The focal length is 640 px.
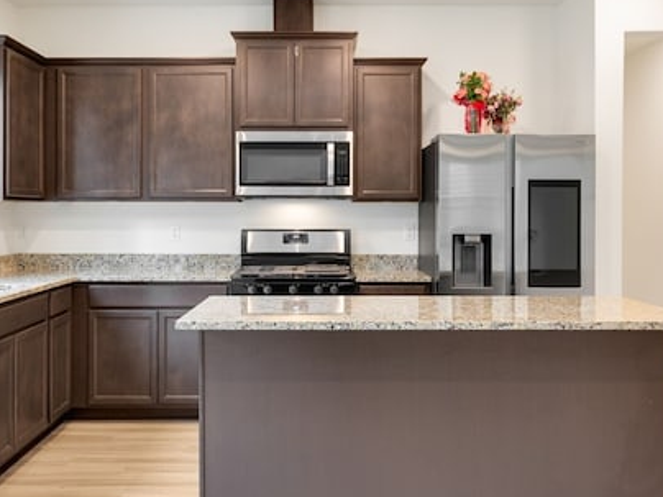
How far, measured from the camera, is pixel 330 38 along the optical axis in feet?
13.1

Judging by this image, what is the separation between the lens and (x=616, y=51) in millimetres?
3837

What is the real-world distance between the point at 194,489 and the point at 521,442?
1.54m

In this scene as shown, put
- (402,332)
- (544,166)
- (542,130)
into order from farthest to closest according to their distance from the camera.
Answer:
(542,130)
(544,166)
(402,332)

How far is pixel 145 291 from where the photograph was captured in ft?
13.1

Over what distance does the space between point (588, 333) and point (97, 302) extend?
291 cm

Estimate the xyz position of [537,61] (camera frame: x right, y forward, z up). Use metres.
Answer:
(1.46, 4.44, 1.33)

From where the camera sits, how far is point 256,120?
4045 millimetres

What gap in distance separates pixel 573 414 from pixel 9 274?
3.61 meters

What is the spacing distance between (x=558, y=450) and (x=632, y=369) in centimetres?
40

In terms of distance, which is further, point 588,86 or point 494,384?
point 588,86

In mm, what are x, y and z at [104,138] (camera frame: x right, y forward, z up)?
(-1499, 4186, 728)

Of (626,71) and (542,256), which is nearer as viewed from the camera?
(542,256)

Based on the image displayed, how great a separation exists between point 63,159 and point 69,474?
2.01 meters

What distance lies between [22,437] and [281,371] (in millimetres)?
1797

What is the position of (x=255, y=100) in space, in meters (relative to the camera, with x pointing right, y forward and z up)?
(-0.49, 4.04, 0.95)

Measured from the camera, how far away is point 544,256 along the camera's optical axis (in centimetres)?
378

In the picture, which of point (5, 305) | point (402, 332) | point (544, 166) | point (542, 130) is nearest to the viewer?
point (402, 332)

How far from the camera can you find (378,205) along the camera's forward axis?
14.8 ft

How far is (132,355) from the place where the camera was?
403 cm

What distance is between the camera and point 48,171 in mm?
4181

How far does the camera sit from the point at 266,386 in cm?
238

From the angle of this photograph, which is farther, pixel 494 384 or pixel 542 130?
pixel 542 130
